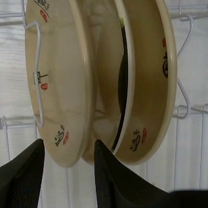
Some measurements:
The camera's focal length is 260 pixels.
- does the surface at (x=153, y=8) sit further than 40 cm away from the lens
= nope
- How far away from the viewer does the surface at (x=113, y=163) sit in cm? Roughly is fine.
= 11
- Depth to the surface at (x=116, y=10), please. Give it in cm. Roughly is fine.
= 15
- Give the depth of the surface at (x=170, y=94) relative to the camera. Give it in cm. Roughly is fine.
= 15
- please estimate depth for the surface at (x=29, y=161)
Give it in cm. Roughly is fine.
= 10
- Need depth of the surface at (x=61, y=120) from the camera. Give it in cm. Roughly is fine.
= 22
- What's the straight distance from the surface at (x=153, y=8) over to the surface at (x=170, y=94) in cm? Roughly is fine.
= 5
